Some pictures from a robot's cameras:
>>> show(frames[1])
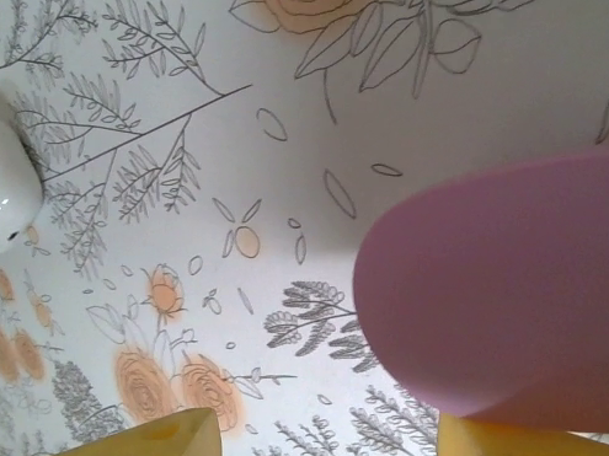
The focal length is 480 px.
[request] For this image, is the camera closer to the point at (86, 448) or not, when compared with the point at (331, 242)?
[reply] yes
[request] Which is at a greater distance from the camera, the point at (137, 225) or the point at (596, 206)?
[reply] the point at (137, 225)
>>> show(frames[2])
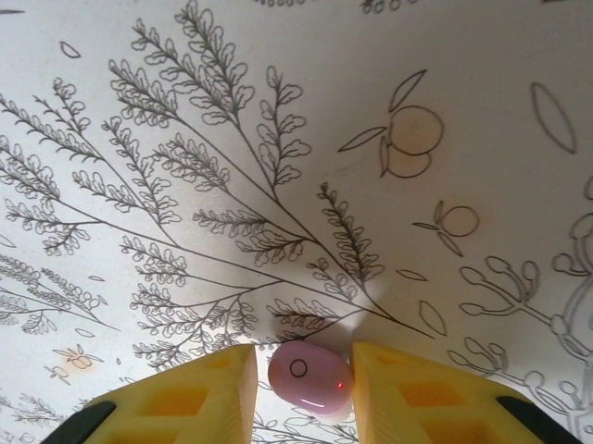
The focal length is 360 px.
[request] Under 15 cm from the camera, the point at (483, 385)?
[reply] yes
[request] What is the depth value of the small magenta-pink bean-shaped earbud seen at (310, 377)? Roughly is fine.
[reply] 9 cm
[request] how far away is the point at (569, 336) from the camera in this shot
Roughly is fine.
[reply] 8 cm
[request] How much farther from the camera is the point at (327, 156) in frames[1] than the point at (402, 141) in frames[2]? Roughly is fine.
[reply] 5 cm
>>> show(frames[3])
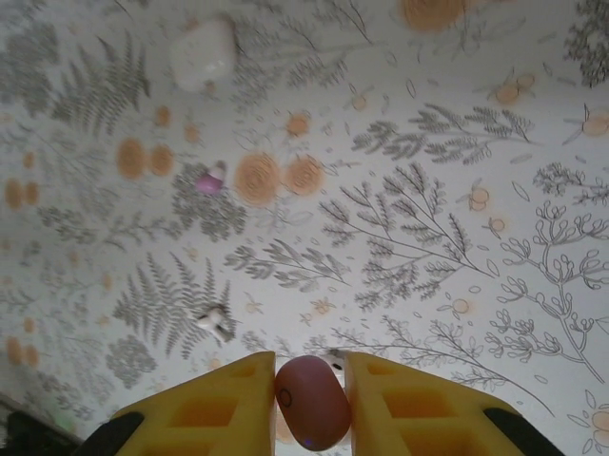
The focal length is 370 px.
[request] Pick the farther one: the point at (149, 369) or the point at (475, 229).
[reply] the point at (149, 369)
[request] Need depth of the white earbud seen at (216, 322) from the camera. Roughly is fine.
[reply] 31 cm
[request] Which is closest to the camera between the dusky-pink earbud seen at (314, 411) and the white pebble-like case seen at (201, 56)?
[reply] the dusky-pink earbud
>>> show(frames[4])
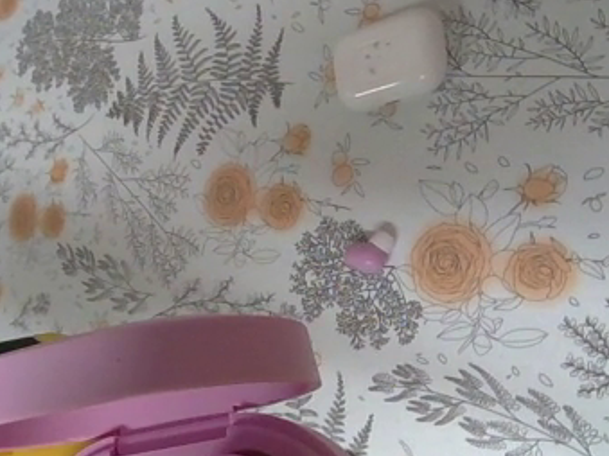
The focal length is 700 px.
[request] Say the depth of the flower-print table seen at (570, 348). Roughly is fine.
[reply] 32 cm
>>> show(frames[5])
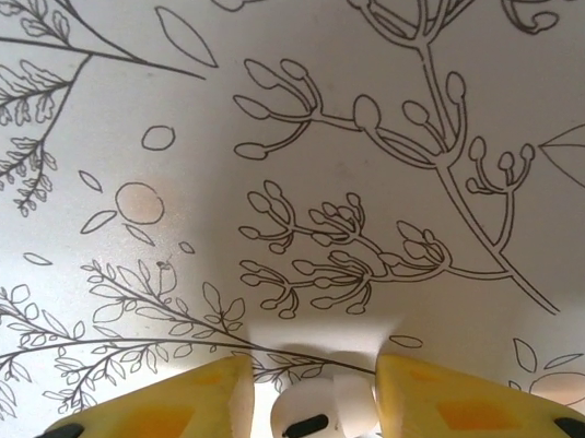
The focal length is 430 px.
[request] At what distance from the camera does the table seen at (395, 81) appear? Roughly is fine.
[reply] 6 cm
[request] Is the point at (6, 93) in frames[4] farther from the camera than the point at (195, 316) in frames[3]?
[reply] yes
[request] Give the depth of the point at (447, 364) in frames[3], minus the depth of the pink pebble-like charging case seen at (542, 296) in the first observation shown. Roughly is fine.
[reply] 17 cm
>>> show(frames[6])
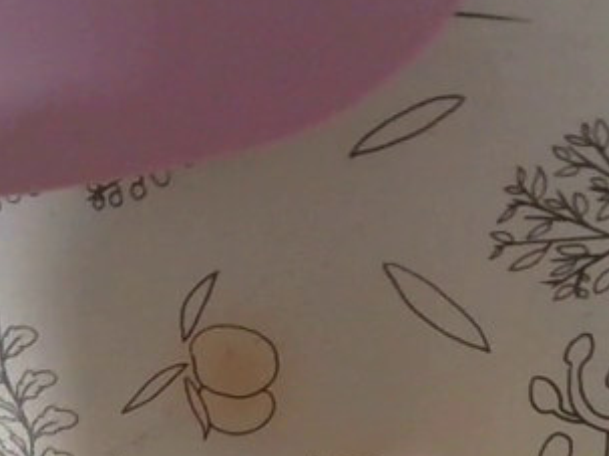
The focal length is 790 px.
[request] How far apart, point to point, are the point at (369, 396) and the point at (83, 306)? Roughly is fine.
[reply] 3 cm
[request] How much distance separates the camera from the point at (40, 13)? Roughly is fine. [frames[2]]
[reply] 7 cm
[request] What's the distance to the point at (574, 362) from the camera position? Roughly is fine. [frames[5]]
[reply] 8 cm
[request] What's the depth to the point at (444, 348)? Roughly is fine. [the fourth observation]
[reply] 35 cm
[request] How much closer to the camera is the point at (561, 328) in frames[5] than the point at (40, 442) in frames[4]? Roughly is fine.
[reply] 3 cm
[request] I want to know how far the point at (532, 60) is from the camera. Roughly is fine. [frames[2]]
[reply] 6 cm
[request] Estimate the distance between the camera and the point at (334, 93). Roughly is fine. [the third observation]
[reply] 26 cm
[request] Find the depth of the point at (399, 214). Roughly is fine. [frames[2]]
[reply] 7 cm
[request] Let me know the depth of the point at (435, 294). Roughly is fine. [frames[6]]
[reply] 8 cm
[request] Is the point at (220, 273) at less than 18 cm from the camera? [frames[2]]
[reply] yes
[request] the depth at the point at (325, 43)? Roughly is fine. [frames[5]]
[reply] 6 cm
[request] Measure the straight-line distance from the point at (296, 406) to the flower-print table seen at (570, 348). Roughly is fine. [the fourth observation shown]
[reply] 15 cm
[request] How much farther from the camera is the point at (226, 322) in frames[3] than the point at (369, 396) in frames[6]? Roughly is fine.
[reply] 23 cm
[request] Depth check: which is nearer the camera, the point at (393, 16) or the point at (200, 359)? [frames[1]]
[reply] the point at (393, 16)
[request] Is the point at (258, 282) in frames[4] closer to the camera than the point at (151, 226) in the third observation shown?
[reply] no
